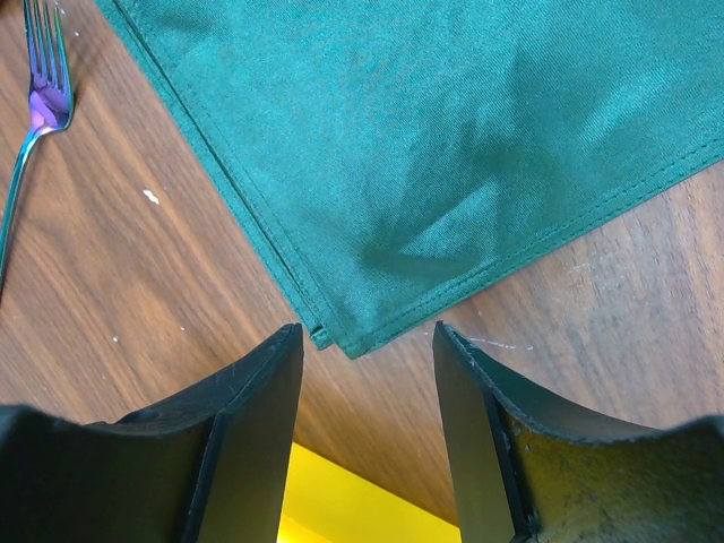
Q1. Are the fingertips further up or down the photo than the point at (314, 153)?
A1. down

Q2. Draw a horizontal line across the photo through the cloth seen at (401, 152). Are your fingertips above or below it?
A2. below

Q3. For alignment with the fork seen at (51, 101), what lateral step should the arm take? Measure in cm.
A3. left 14.5 cm

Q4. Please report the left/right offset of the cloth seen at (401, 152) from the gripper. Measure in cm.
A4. right 1.3 cm

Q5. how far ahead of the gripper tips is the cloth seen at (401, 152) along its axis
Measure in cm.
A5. 6.3 cm

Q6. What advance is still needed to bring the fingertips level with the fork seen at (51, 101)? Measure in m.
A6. 0.108 m

